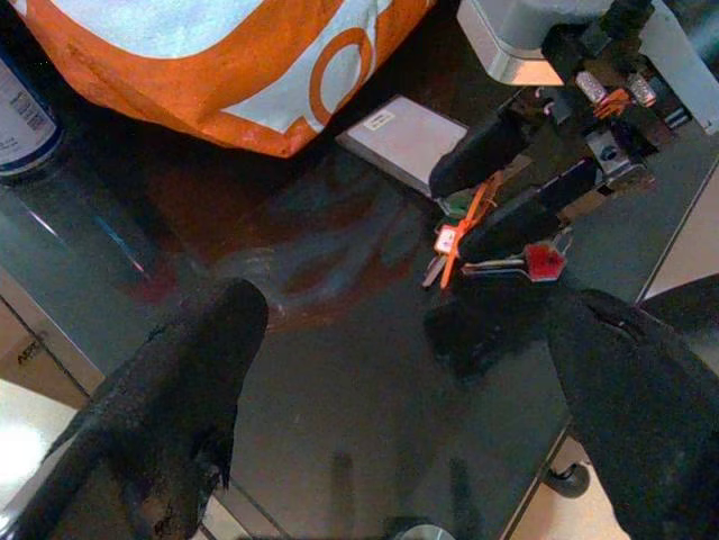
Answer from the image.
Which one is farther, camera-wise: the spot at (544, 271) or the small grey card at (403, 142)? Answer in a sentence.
Of the spot at (544, 271) and the small grey card at (403, 142), the more distant from the viewpoint is the small grey card at (403, 142).
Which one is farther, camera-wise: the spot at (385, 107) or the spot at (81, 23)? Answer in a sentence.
Of the spot at (385, 107) and the spot at (81, 23), the more distant from the viewpoint is the spot at (385, 107).
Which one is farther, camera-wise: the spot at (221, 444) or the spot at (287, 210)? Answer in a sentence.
Of the spot at (221, 444) and the spot at (287, 210), the more distant from the viewpoint is the spot at (287, 210).
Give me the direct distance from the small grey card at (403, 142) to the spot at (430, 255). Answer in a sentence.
The straight-line distance between the small grey card at (403, 142) and the spot at (430, 255) is 7.8 cm.
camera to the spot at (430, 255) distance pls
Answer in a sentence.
Looking through the camera, the spot at (430, 255) is about 23.7 cm away.
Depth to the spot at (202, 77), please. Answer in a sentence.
The distance between the lens and the spot at (202, 77) is 22.4 cm.
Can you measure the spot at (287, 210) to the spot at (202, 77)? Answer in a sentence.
Measured point to point, the spot at (287, 210) and the spot at (202, 77) are 8.0 cm apart.
